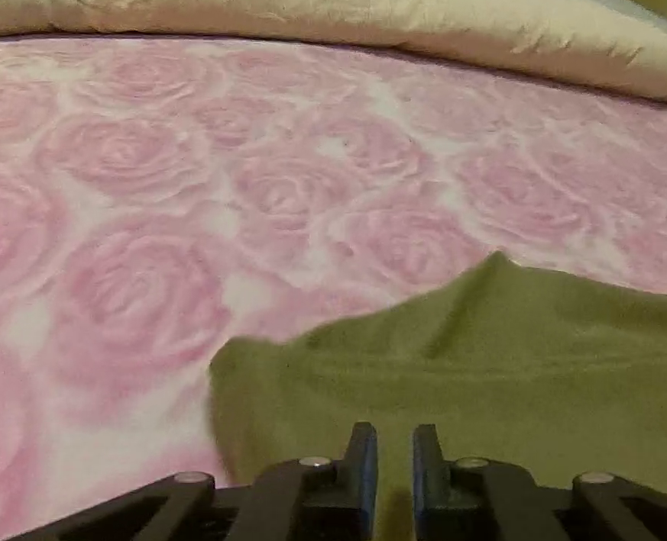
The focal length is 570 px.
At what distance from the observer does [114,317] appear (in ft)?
0.815

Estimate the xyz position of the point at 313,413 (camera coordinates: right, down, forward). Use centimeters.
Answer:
(-0.7, 5.0, 19.7)

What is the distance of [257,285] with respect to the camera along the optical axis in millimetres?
286

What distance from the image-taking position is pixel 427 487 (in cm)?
9.8

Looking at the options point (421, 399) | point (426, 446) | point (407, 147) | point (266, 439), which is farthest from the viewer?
point (407, 147)

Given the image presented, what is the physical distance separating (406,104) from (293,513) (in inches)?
19.31

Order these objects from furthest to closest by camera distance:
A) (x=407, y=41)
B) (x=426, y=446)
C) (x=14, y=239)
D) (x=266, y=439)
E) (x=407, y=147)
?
(x=407, y=41) → (x=407, y=147) → (x=14, y=239) → (x=266, y=439) → (x=426, y=446)

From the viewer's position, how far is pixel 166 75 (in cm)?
48.3

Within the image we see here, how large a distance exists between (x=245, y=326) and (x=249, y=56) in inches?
15.04

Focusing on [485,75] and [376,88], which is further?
[485,75]

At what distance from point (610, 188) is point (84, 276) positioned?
44.2 centimetres

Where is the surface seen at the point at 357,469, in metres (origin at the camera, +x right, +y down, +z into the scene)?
(0.004, 0.039, 0.107)

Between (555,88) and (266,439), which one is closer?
(266,439)

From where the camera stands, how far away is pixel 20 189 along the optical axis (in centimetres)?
31.2

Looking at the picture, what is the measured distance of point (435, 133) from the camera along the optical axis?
486 mm

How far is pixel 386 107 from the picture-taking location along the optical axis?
512 millimetres

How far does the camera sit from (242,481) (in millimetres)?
185

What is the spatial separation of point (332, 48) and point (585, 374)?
0.496 meters

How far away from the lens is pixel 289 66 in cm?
54.5

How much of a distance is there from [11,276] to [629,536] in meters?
0.280

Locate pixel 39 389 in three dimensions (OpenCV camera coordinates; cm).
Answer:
(-12.1, 4.6, 20.7)

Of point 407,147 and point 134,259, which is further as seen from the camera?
point 407,147

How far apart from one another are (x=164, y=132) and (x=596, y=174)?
38.8 cm
